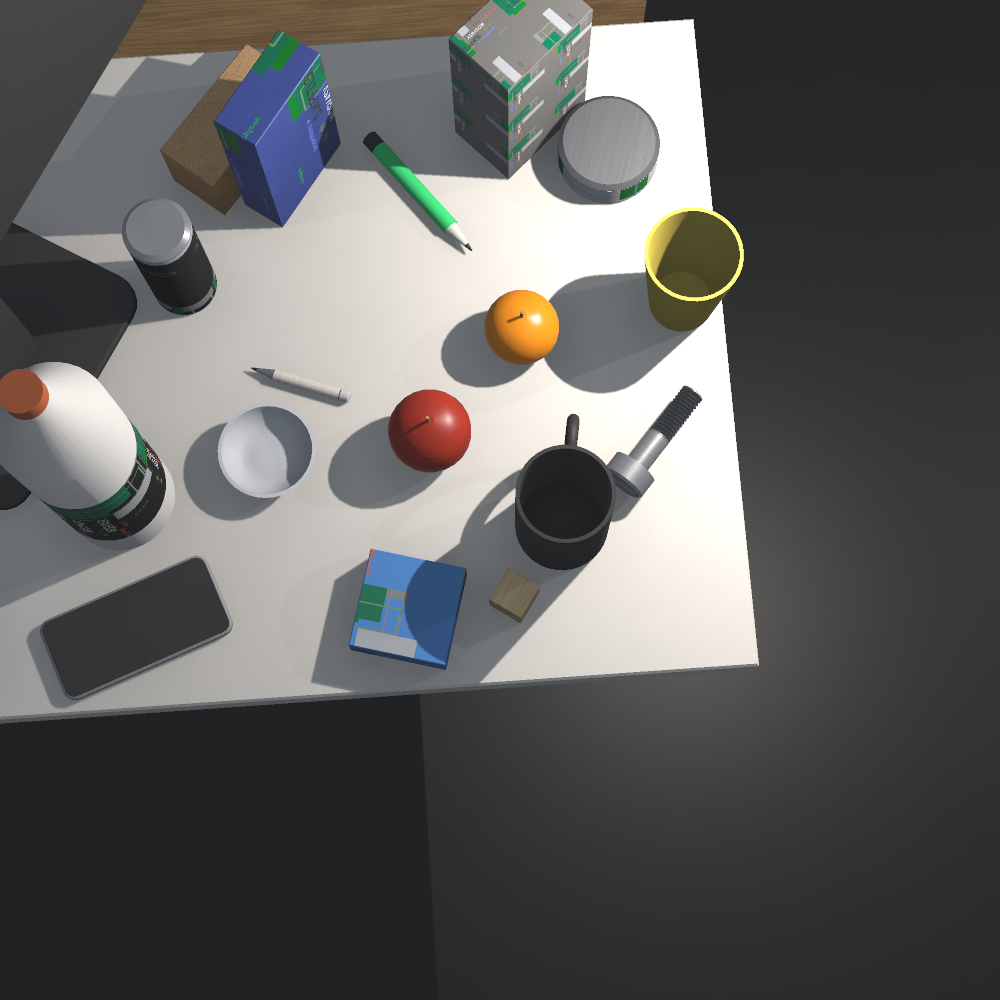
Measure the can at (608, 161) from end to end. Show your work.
Real size ≈ 8.9 cm
Opposite edges: (608, 96), (608, 202)
Size in pixels = 202 − 96 = 106 px
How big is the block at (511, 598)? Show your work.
Real size ≈ 3.2 cm
Opposite edges: (504, 612), (524, 578)
Size in pixels = √((524 − 504)² + (612 − 578)²) = 39 px
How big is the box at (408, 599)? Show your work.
Real size ≈ 8.2 cm
Opposite edges: (396, 659), (418, 558)
Size in pixels = √((418 − 396)² + (659 − 558)²) = 103 px
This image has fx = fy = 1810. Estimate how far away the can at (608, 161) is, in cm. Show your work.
Depth = focal length × real size / size in pixels = 1810 × 8.9 / 106 = 152.0 cm
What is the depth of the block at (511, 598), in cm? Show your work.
Depth = focal length × real size / size in pixels = 1810 × 3.2 / 39 = 148.5 cm
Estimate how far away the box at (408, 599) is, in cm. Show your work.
Depth = focal length × real size / size in pixels = 1810 × 8.2 / 103 = 144.1 cm
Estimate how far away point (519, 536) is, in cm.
143.7
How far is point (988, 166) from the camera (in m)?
2.460
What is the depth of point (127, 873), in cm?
226.0
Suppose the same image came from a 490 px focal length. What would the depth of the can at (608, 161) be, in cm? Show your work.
Depth = focal length × real size / size in pixels = 490 × 8.9 / 106 = 41.1 cm
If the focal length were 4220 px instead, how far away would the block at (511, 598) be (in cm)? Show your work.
Depth = focal length × real size / size in pixels = 4220 × 3.2 / 39 = 346.3 cm
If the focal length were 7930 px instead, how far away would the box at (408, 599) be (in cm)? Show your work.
Depth = focal length × real size / size in pixels = 7930 × 8.2 / 103 = 631.3 cm
